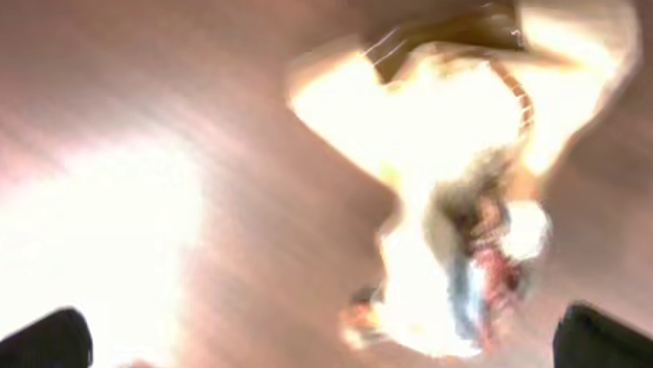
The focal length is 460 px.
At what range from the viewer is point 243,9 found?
0.876 ft

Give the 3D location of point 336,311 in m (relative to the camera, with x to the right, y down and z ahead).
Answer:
(0.006, 0.081, 0.293)

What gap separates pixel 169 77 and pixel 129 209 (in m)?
0.102

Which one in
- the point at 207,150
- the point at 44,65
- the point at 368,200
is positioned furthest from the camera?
the point at 44,65

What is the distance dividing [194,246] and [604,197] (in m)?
0.252

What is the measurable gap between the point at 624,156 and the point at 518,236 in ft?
0.260

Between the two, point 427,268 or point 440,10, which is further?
point 440,10

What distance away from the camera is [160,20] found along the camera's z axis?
287 millimetres

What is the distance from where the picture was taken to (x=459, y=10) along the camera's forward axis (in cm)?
22.9

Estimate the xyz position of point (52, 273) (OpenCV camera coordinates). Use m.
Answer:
(-0.222, 0.072, 0.373)

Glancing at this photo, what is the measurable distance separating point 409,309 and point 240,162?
0.141 metres

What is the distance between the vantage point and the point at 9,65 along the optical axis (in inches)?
13.32

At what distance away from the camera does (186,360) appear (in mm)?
346

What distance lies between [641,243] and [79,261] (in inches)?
14.86

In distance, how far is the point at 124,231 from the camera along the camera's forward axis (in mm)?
337

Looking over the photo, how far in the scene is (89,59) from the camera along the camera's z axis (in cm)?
31.3

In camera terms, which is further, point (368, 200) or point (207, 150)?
point (207, 150)

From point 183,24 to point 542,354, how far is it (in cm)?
28.9

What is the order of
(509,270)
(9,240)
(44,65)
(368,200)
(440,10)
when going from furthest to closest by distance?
(9,240)
(44,65)
(368,200)
(440,10)
(509,270)

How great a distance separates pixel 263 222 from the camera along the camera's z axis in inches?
11.65

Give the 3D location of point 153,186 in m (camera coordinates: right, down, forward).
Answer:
(-0.120, 0.001, 0.319)

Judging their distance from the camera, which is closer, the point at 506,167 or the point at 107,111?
the point at 506,167

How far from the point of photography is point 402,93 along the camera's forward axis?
21.1cm
